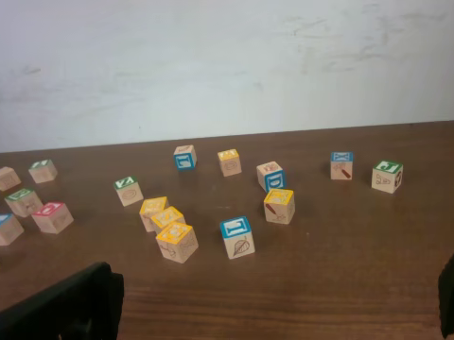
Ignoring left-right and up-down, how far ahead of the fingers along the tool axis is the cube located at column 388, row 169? 30.4 centimeters
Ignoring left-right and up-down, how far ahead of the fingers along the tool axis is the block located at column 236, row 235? 19.7 centimeters
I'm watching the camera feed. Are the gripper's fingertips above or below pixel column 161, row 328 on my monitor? above
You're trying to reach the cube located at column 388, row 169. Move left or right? right
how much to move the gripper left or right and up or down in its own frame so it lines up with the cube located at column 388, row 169 16.3 centimeters right and 10.0 centimeters down
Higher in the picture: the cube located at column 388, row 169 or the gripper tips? the cube located at column 388, row 169
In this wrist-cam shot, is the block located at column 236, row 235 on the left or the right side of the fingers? left
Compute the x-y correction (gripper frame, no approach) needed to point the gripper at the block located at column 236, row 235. 3.1 centimeters left and 13.0 centimeters down
